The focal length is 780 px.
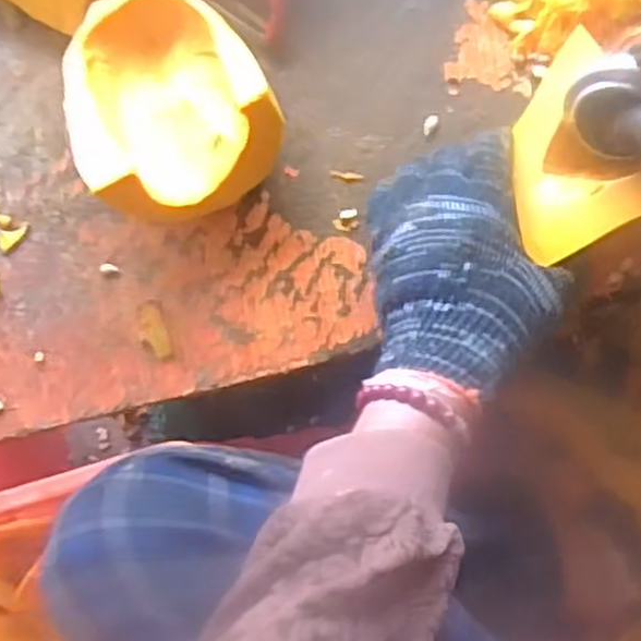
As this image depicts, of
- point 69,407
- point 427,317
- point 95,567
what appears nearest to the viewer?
point 95,567

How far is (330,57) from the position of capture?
1.673 ft

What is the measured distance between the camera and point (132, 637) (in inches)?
14.00

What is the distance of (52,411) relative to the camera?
1.827ft

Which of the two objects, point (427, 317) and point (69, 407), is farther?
point (69, 407)

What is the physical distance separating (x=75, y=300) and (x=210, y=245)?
0.100m

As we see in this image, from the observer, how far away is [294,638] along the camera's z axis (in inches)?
11.21

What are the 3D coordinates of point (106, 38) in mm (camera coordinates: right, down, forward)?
(-125, -171, 536)

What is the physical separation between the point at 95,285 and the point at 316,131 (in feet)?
0.583

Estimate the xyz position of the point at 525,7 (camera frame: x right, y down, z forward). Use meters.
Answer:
(0.126, -0.187, 0.468)

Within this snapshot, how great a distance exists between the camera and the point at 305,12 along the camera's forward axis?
1.685ft

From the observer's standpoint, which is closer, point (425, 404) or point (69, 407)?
point (425, 404)

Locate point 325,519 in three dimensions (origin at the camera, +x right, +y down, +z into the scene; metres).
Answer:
(0.004, 0.084, 0.326)

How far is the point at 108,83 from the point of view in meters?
0.522

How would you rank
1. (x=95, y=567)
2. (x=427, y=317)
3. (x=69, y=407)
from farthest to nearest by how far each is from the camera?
(x=69, y=407)
(x=427, y=317)
(x=95, y=567)

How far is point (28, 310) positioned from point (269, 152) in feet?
0.665

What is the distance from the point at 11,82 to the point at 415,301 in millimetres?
339

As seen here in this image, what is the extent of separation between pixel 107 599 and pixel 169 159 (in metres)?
0.259

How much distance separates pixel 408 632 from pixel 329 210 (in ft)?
0.898

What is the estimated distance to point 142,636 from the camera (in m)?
0.356

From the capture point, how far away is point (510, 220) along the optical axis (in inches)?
15.96

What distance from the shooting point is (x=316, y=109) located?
509mm
